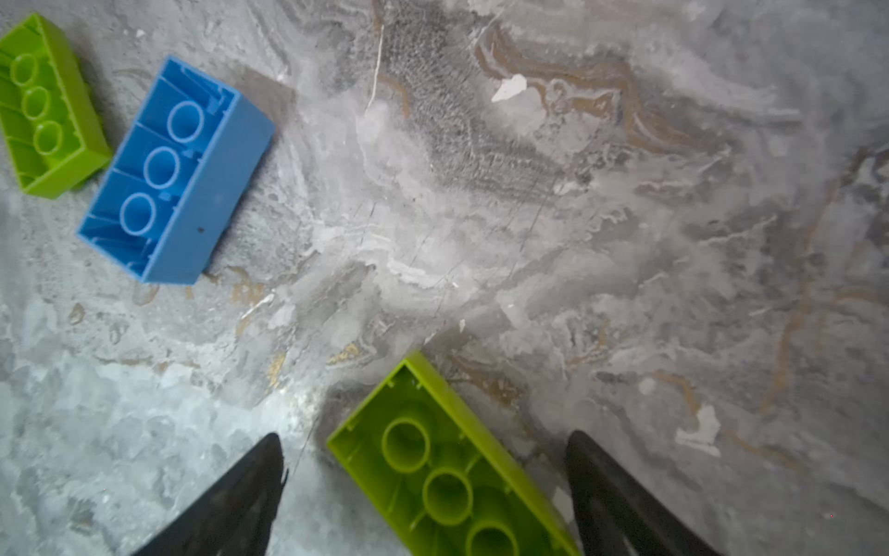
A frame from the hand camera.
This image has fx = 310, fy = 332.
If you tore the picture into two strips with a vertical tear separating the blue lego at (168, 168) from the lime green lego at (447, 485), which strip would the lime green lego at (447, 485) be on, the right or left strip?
Right
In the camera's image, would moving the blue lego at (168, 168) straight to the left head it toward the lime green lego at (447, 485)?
No
